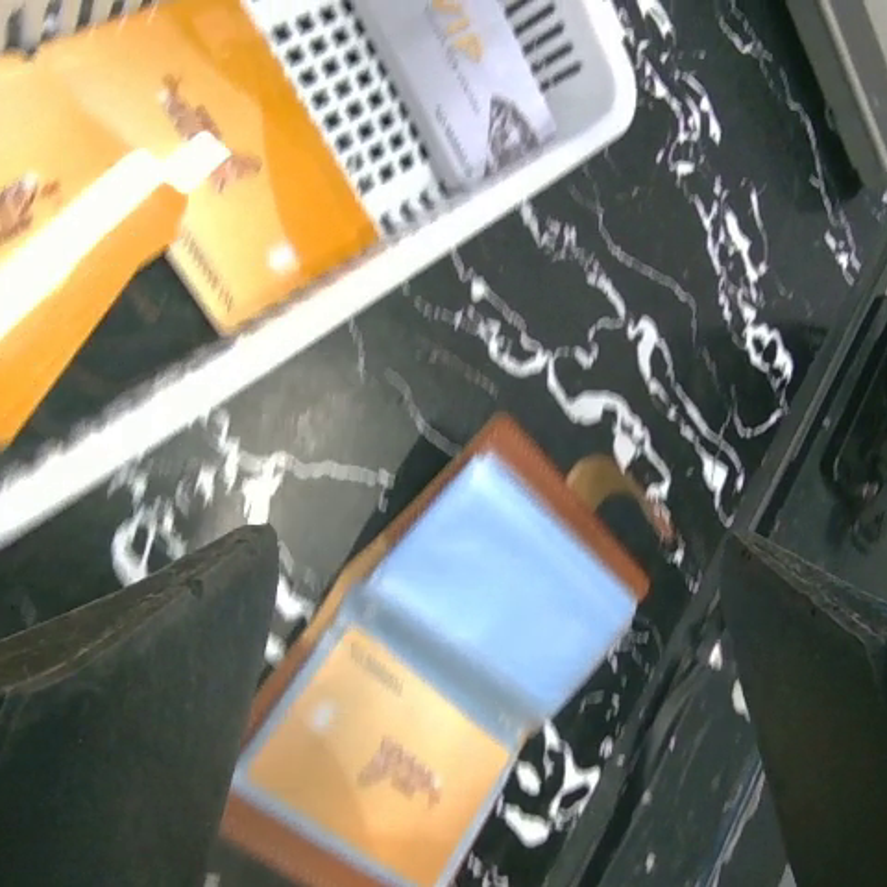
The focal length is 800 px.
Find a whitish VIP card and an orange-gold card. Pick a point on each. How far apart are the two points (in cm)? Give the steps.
Whitish VIP card: at (448, 45), depth ≈ 27.9 cm
Orange-gold card: at (372, 762), depth ≈ 25.9 cm
Difference in the image plane ≈ 24.5 cm
Depth difference = 27.9 - 25.9 = 2.0 cm
Straight-line distance = √(difference in the image plane² + depth difference²) = √(24.5² + 2.0²) = 24.6 cm
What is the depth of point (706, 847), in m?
0.380
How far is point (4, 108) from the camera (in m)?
0.196
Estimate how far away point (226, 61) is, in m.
0.230
